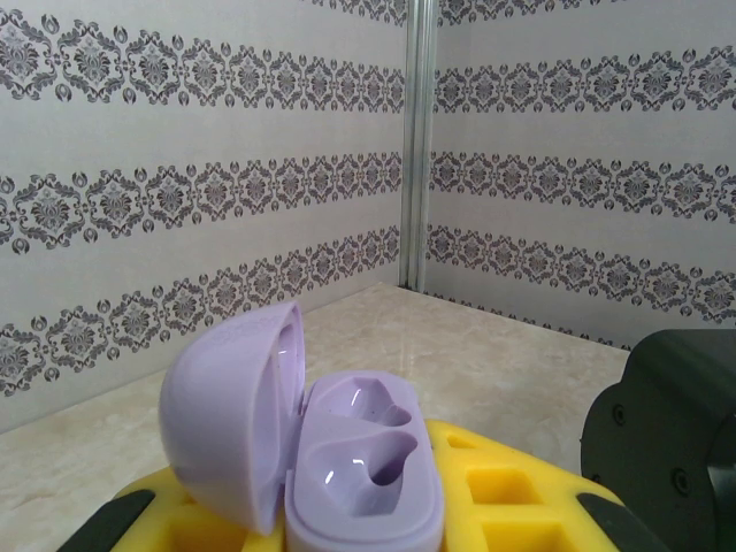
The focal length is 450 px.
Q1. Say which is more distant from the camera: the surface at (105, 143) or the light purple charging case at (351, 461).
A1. the surface at (105, 143)

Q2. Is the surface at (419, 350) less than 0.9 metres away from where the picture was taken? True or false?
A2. true

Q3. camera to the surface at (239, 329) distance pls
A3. about 0.067 metres

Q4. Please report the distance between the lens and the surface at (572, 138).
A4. about 0.653 metres

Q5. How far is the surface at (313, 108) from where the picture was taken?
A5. about 0.640 metres

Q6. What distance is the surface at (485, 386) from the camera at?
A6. about 0.512 metres

